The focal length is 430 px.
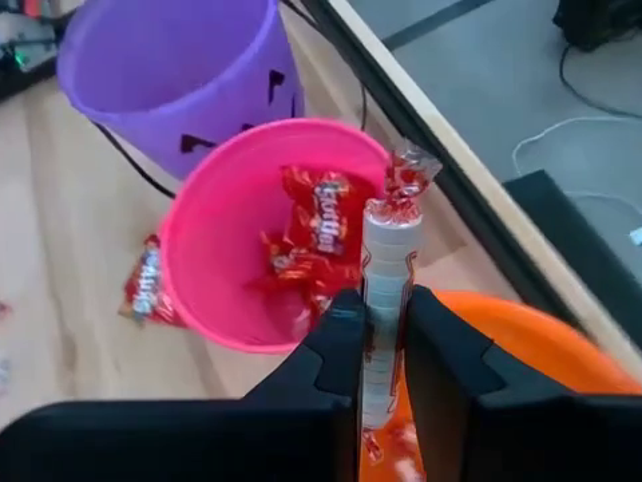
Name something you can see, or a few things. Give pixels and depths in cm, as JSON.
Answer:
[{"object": "thin pink-white stick", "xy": [387, 269], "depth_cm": 9.5}]

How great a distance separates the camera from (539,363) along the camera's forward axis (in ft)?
0.61

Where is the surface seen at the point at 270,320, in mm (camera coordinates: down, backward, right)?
(60, -334, -37)

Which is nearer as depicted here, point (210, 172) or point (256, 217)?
point (210, 172)

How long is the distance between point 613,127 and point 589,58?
0.918 feet

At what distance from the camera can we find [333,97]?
0.42 metres

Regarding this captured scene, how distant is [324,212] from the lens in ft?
1.05

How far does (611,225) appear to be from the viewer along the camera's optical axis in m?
1.09

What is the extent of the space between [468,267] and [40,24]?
0.58 m

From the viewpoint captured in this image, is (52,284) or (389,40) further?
(389,40)

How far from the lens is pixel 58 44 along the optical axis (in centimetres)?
54.9

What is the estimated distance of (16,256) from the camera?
1.468 ft

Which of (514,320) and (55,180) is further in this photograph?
(55,180)

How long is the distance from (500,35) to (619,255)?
848 mm

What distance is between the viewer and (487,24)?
1.48 meters

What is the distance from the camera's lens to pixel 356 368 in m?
0.07

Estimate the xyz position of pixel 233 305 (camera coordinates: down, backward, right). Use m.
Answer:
(0.044, -0.302, -0.059)

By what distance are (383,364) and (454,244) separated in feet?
0.80
